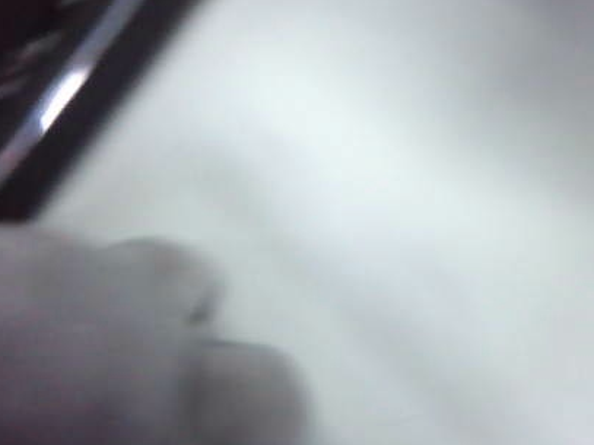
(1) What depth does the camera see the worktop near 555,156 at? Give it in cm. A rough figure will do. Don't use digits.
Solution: twelve centimetres
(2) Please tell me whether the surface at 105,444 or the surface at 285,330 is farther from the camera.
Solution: the surface at 285,330
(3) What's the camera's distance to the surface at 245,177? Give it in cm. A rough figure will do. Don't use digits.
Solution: fourteen centimetres
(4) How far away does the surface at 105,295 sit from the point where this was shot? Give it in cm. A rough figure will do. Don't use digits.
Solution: eleven centimetres
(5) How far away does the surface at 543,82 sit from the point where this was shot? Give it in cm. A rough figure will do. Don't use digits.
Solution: thirteen centimetres
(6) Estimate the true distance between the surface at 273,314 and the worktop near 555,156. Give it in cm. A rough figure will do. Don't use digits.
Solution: six centimetres
